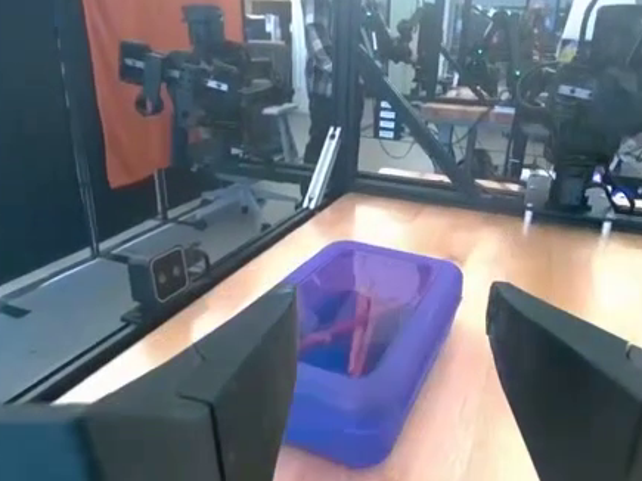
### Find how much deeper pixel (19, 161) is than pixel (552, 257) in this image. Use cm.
~133.2 cm.

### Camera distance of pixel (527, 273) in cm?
~53.8 cm.

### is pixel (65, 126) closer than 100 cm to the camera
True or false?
False.

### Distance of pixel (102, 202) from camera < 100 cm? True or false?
False.

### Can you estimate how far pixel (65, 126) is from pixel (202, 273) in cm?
~186.9 cm.

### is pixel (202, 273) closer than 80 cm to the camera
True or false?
True.

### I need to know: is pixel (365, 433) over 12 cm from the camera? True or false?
True.

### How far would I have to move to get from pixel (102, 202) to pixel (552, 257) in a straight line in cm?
~215.9 cm.

